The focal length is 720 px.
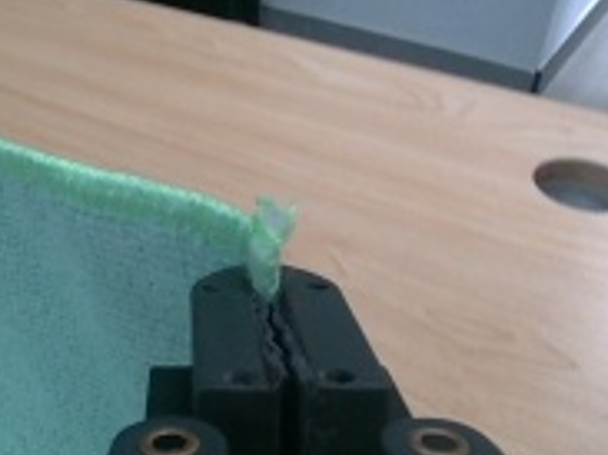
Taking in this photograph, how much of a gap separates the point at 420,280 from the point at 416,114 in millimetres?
154

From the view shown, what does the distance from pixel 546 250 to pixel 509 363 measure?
8.0 centimetres

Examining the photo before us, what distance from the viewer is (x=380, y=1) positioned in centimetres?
182.0

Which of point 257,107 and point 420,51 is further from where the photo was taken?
point 420,51

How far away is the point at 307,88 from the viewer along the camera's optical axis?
47.6 cm

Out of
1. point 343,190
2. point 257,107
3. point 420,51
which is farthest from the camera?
point 420,51

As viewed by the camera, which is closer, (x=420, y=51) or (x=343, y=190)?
(x=343, y=190)

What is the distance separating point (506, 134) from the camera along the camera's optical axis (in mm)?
442

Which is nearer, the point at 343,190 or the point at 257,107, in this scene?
the point at 343,190

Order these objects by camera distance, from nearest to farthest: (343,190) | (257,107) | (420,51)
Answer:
(343,190) < (257,107) < (420,51)

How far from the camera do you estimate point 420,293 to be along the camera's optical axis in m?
0.327

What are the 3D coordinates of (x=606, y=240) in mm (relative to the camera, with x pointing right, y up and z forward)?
(141, -7, 366)

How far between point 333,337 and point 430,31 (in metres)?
1.813

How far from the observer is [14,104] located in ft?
1.453

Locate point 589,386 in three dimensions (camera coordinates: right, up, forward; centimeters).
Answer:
(10.8, -6.2, 29.1)

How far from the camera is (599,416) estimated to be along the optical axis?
0.916 ft

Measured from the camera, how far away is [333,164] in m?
0.406

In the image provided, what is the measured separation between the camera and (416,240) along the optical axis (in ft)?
1.171

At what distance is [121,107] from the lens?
0.444m

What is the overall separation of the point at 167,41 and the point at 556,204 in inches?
11.49

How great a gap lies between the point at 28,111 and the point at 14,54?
3.50 inches

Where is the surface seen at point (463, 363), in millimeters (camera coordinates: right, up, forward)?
(62, -54, 295)

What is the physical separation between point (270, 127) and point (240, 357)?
14.20 inches
